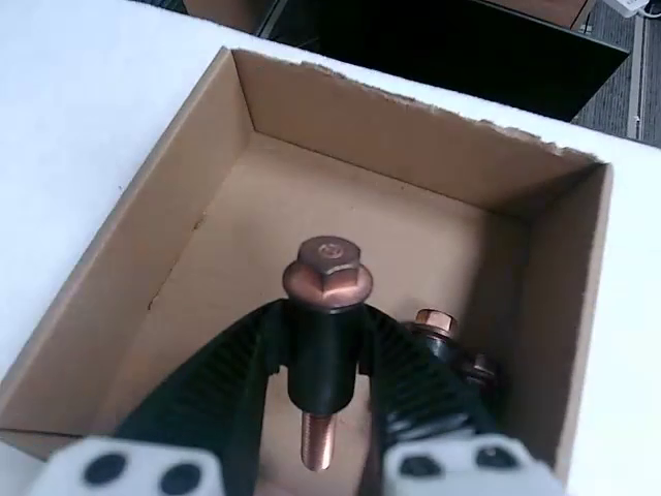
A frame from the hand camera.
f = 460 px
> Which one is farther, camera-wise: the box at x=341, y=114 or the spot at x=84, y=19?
The spot at x=84, y=19.
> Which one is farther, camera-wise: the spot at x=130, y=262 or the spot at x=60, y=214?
The spot at x=60, y=214.
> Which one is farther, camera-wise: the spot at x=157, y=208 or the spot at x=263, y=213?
The spot at x=263, y=213.
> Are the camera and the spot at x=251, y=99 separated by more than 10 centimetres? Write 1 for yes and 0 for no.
1
